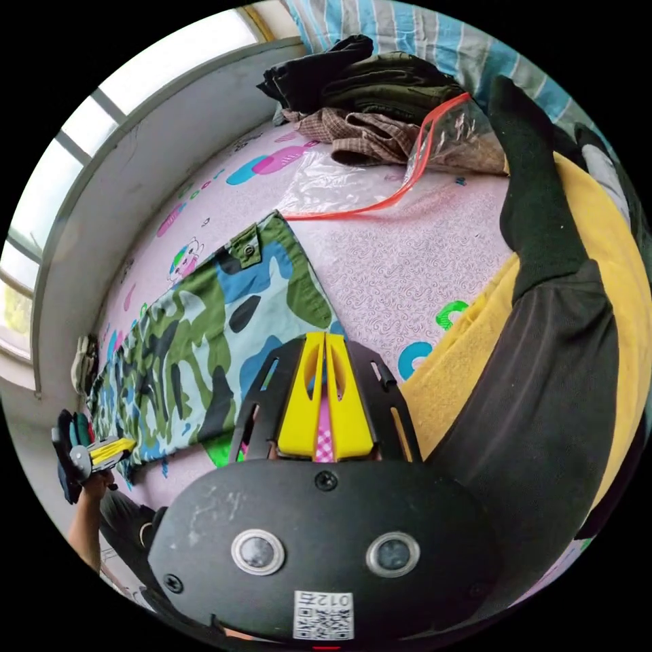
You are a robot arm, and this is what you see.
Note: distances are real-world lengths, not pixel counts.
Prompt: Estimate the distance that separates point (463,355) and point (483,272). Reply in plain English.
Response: distance from point (463,355) to point (483,272) is roughly 12.6 cm

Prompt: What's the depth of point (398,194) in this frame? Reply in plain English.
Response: From the lens, point (398,194) is about 21.0 cm away.

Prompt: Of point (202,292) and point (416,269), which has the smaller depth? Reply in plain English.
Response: In the comparison between point (202,292) and point (416,269), the closer to the camera is point (416,269).

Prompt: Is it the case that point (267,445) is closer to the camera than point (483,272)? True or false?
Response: true

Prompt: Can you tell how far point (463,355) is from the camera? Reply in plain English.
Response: From where the picture was taken, point (463,355) is about 14.8 cm away.

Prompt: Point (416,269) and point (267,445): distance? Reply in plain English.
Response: The distance from point (416,269) to point (267,445) is 23.4 cm.

